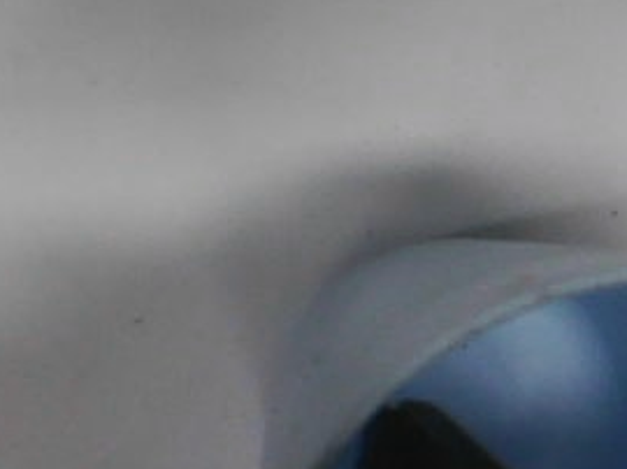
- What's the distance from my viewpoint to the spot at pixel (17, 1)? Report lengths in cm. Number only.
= 17.0
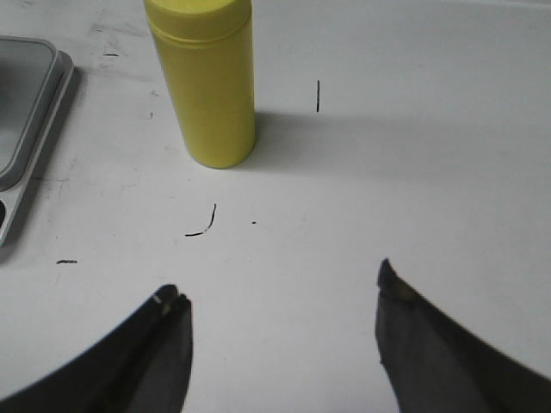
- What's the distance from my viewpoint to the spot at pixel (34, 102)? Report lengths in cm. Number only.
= 35.0
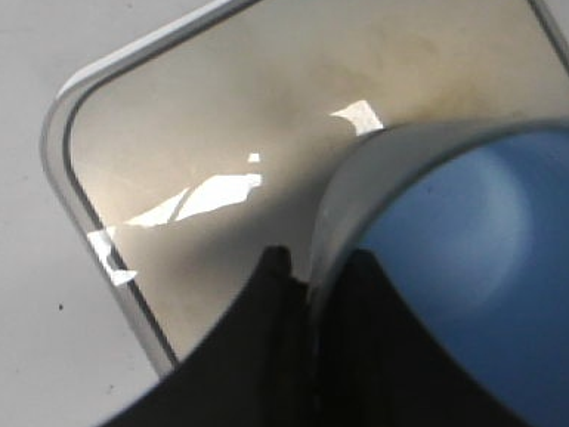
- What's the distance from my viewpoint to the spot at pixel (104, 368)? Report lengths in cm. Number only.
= 24.1
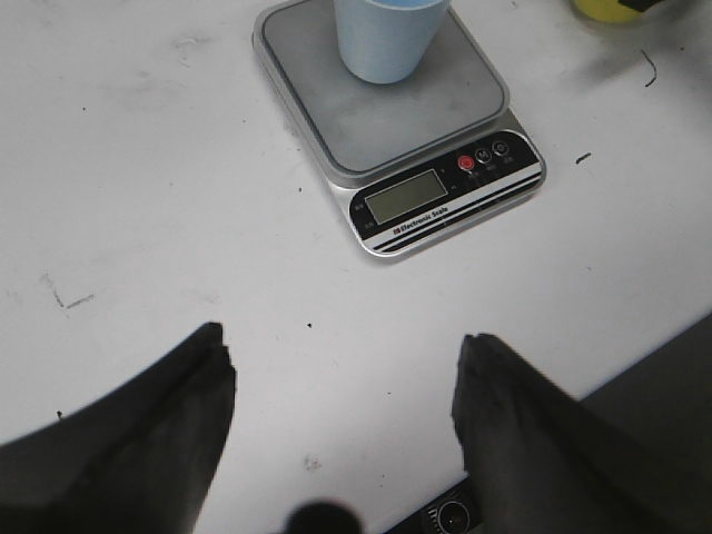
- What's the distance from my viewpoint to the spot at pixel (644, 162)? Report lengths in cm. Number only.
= 41.5
